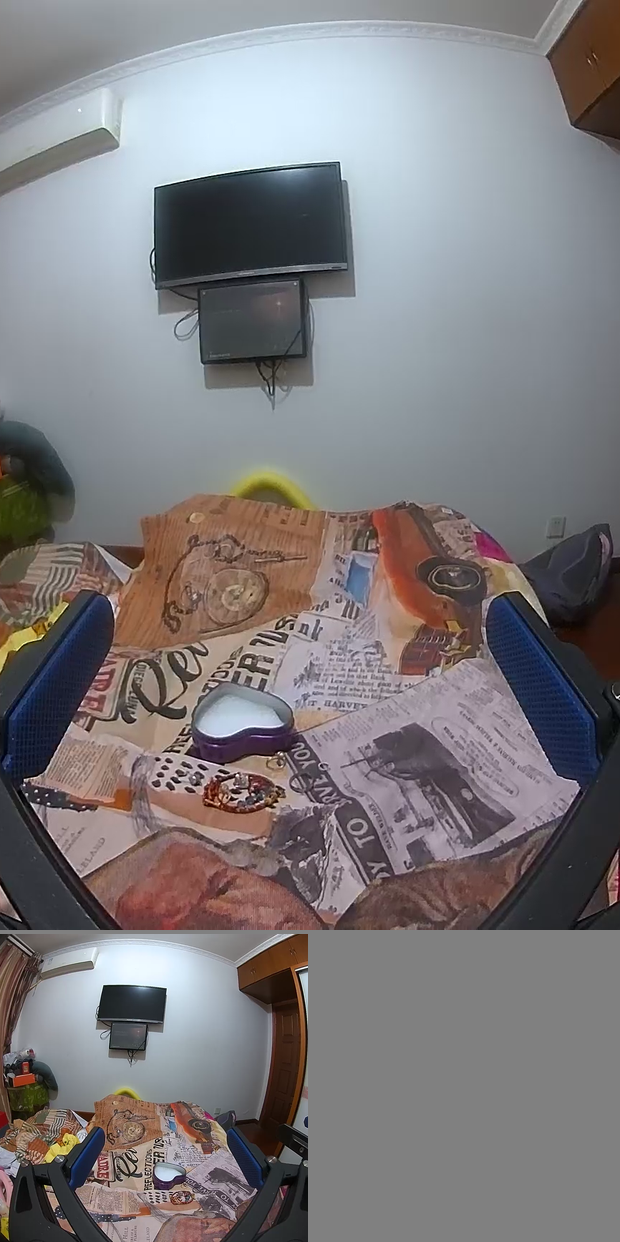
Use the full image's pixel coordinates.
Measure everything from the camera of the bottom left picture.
[request] Could you estimate how far the heart-shaped tin located at x=169, y=1175 is from the camera?
a. 0.63m
b. 0.20m
c. 1.11m
d. 0.36m
[reply] d
[request] What's the as-the-crow-flies distance from the spot at pixel x=101, y=1024 to the heart-shaped tin located at x=169, y=1175?
a. 0.82m
b. 1.59m
[reply] b
[request] For this image, is the camera closer to the spot at pixel x=245, y=1132 or not, when compared with the bed cover located at x=189, y=1154?
a. Yes
b. No
[reply] b
[request] What's the depth of the spot at pixel x=74, y=1088 in this frame?
a. 1.58m
b. 0.37m
c. 0.76m
d. 3.26m
[reply] a
[request] Find the distance between the spot at pixel x=238, y=1095 and the camera.
a. 1.28m
b. 3.89m
c. 1.85m
d. 2.69m
[reply] c
[request] Please tell me the depth of the spot at pixel x=205, y=1145 as seen from the camera.
a. 0.29m
b. 1.09m
c. 0.15m
d. 0.56m
[reply] d
[request] Roughly how far is the spot at pixel x=205, y=1145 from the bed cover located at x=189, y=1154 in the actual scene?
a. 0.03m
b. 0.11m
c. 0.05m
[reply] b
